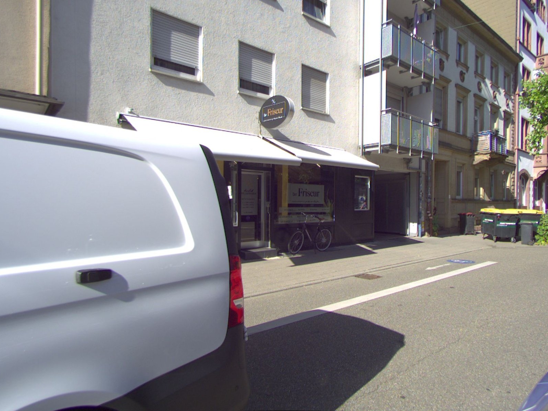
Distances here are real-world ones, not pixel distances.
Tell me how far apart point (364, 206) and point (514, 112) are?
16850 millimetres

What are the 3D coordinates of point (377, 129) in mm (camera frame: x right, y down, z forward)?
(3564, -2476, 11375)

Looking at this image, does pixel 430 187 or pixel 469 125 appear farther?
pixel 469 125

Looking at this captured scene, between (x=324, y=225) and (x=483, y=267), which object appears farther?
(x=324, y=225)

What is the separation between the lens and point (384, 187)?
15.9 meters

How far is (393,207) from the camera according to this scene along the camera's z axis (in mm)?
15604

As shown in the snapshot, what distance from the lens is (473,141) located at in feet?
58.5

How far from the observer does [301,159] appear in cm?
801

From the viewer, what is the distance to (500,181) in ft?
66.7

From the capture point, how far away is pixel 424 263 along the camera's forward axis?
897cm

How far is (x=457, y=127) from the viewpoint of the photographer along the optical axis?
16675mm

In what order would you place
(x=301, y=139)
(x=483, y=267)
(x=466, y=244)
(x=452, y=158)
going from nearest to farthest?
1. (x=483, y=267)
2. (x=301, y=139)
3. (x=466, y=244)
4. (x=452, y=158)

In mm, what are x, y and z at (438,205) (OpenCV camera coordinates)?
(8291, -15, 16675)

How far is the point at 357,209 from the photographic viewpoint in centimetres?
1191

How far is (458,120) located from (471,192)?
3.83 metres

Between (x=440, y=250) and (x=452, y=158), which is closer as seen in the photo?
(x=440, y=250)

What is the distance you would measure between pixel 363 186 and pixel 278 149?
553 centimetres

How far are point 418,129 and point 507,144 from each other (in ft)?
33.7

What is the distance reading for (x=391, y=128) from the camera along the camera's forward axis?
1087 centimetres

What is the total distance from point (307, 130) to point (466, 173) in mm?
11676

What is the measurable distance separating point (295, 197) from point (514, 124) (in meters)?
20.0

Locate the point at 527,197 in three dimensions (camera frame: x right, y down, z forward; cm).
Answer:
(1893, -60, 2453)

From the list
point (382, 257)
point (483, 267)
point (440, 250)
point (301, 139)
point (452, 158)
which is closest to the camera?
point (483, 267)
